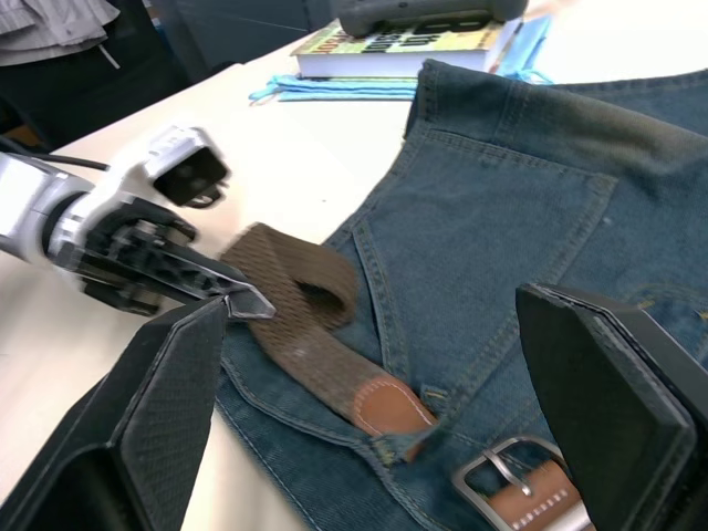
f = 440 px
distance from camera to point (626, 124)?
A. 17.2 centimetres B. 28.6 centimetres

B

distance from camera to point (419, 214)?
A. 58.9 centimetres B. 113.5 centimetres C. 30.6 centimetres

C

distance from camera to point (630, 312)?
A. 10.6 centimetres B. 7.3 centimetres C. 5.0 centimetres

B

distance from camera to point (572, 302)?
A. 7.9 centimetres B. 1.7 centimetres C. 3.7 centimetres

A

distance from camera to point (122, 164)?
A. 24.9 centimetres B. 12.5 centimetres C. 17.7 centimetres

A

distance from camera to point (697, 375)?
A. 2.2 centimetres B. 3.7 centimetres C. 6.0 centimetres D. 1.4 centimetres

C

